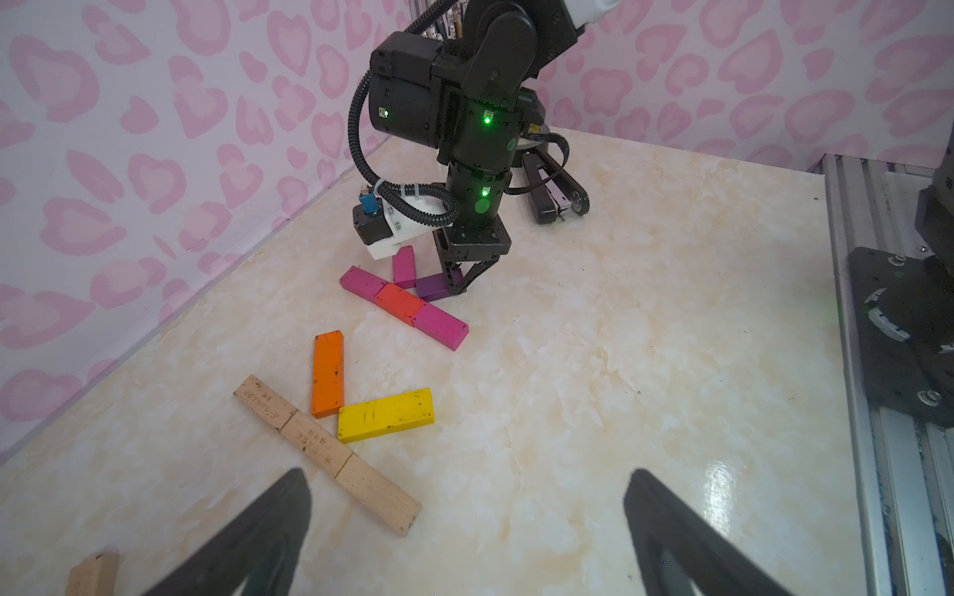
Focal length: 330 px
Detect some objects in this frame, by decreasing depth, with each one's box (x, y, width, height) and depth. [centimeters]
orange wooden block: [375, 283, 52, 43], 40.1 cm
orange wooden block: [312, 331, 32, 87], 34.9 cm
natural wooden block: [234, 375, 63, 55], 33.3 cm
yellow wooden block: [338, 389, 97, 54], 32.1 cm
natural wooden block: [281, 411, 72, 66], 30.9 cm
natural wooden block: [336, 455, 85, 81], 27.3 cm

